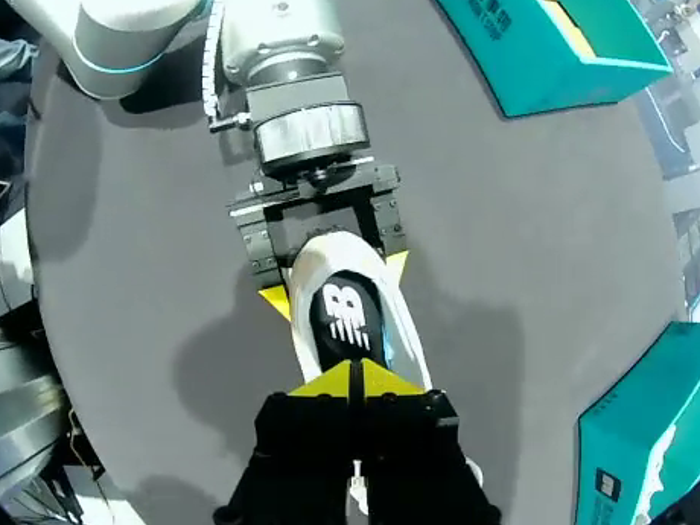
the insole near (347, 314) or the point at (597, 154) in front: The insole near (347, 314).
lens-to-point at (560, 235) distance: 32.9 cm.
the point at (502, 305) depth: 31.7 cm.
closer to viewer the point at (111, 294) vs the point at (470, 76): The point at (111, 294).
